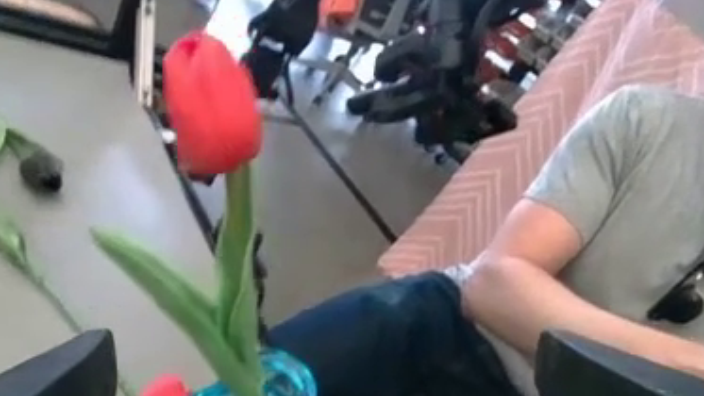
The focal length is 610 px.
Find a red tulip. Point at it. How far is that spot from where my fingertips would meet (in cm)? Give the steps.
Where the fingertips would meet: at (329, 369), depth ≈ 11.0 cm
Red tulip: at (206, 80), depth ≈ 20.2 cm
Ahead = object depth - fingertip depth = 20.2 - 11.0 = 9.2 cm
Right of the fingertips ≈ -3.2 cm
Down from the fingertips ≈ -7.9 cm
Straight-line distance = √(ahead² + right² + down²) = √(9.2² + (-3.2)² + (-7.9)²) = 12.5 cm
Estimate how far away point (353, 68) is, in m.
3.83
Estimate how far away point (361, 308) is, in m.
0.87
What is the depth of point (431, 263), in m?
2.43
